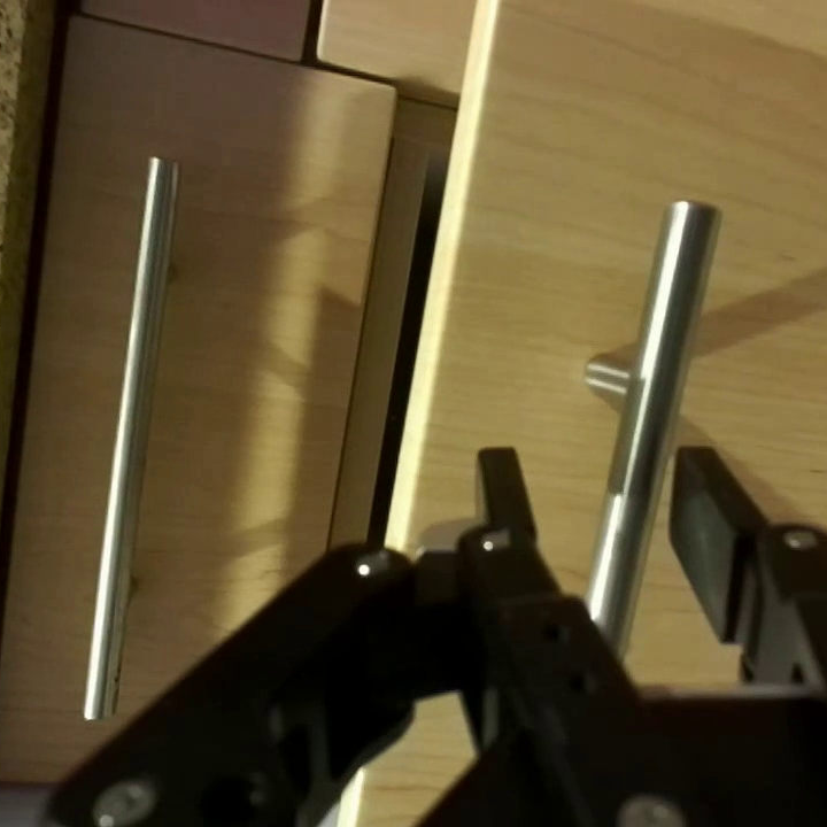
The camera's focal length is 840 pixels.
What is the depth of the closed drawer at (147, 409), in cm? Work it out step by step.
True span ≈ 12.1 cm
Endpoints: (28, 396), (343, 432)
Span in pixels = √((343 − 28)² + (432 − 396)²) = 317 px
Depth = focal length × true span ÷ span in pixels = 840 × 12.1 ÷ 317 = 32.1 cm
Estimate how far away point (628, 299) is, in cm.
20.4
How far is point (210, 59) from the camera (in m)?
0.32
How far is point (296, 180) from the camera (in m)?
0.33
